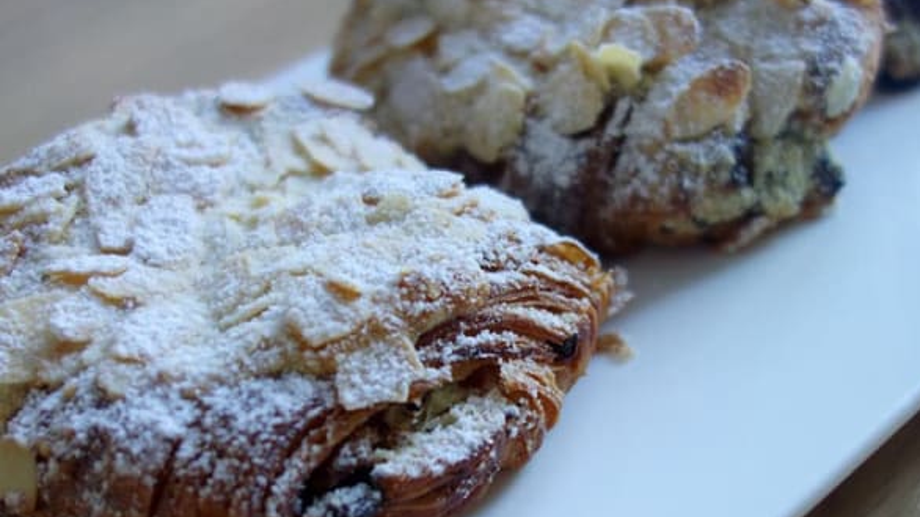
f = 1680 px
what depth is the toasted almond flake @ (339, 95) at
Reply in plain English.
Roughly 29.7 centimeters from the viewpoint.

